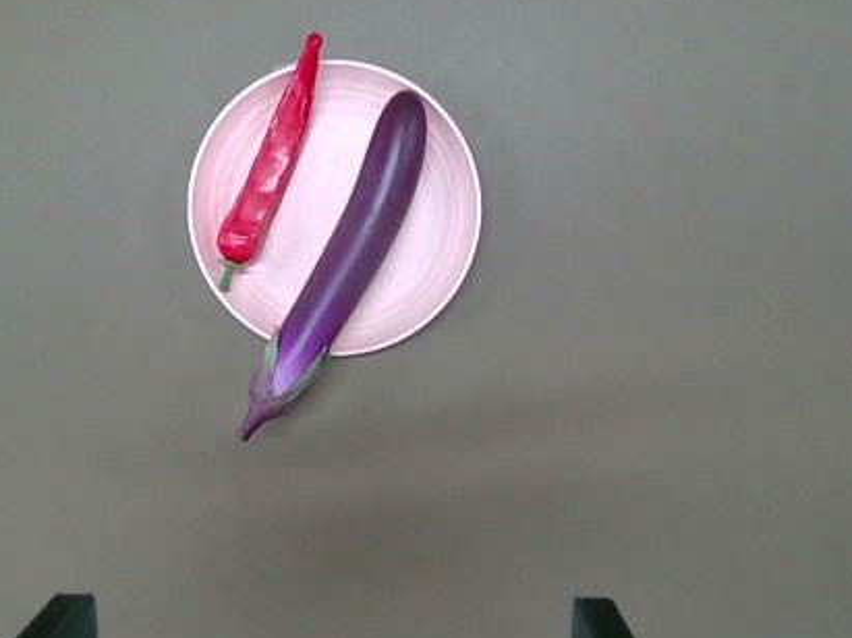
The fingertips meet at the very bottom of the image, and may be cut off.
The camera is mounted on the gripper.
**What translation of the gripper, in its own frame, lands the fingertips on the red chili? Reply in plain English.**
8.0 centimeters to the left, 9.8 centimeters up and 38.1 centimeters forward in the hand's frame.

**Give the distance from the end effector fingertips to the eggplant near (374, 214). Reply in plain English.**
Around 37.6 centimeters, I'd say.

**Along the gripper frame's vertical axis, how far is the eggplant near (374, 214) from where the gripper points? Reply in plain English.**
In the gripper's own frame, the vertical correction needed to align with the eggplant near (374, 214) is 9.3 centimeters up.

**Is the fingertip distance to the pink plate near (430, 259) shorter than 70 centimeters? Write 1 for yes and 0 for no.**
1

